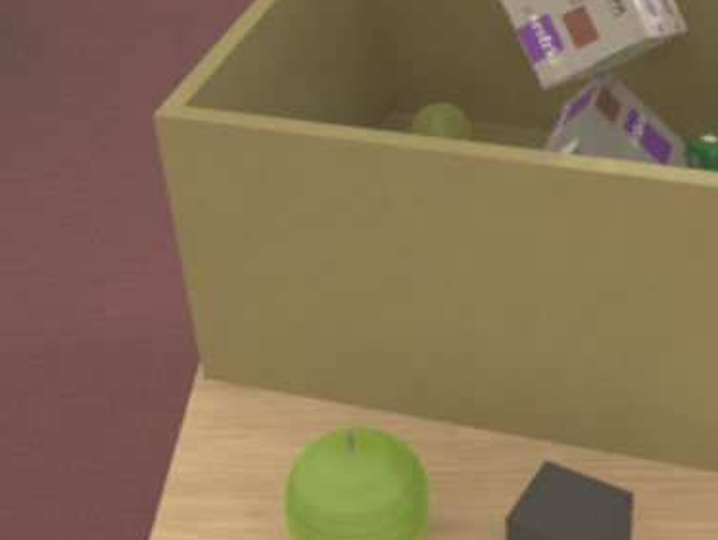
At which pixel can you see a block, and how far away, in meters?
(569, 539), 0.600 meters

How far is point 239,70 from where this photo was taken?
2.382 ft

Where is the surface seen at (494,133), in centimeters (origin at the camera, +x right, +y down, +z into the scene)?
(9.3, -9.4, 94.2)

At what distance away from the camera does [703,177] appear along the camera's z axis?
1.931ft

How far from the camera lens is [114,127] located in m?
2.204

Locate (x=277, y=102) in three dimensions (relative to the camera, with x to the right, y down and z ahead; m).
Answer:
(-0.046, -0.095, 0.781)

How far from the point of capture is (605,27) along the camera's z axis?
2.116 feet

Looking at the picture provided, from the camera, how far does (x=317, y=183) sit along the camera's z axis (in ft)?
2.159

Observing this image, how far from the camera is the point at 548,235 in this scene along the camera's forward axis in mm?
630

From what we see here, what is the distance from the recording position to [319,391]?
2.444 ft

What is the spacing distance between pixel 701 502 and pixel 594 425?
0.210 feet

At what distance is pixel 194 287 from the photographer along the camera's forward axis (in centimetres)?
73.0
